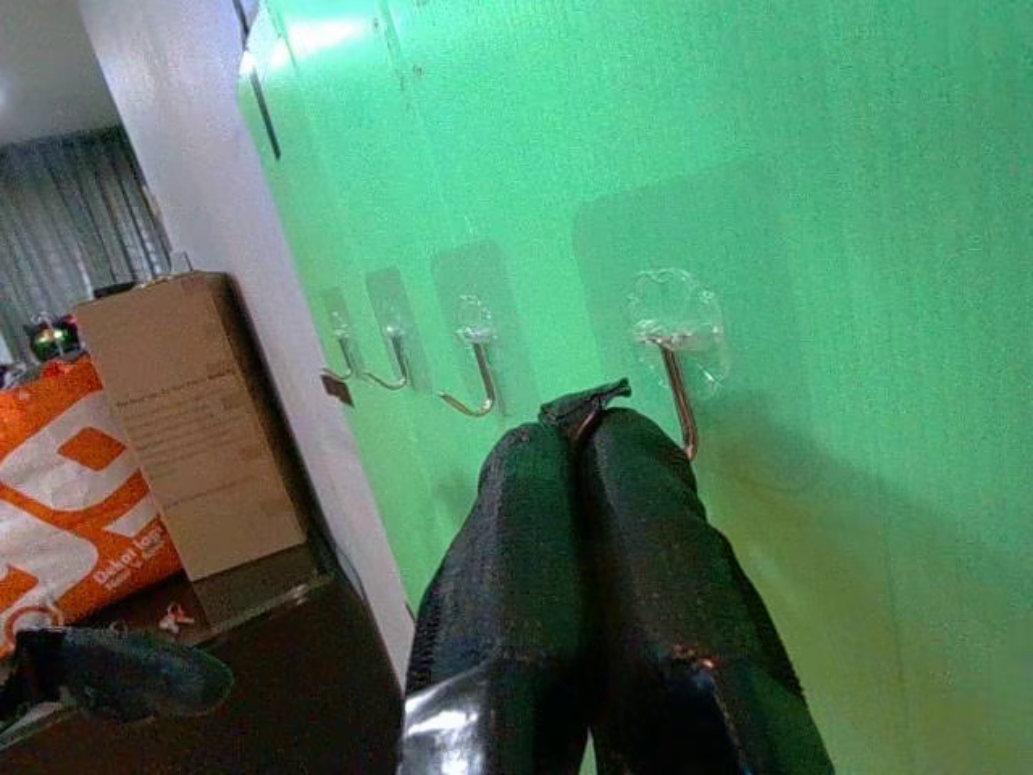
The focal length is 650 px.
Of the two, the cardboard box at pixel column 184, row 380 and the hook at pixel column 478, row 346, the farther is the cardboard box.
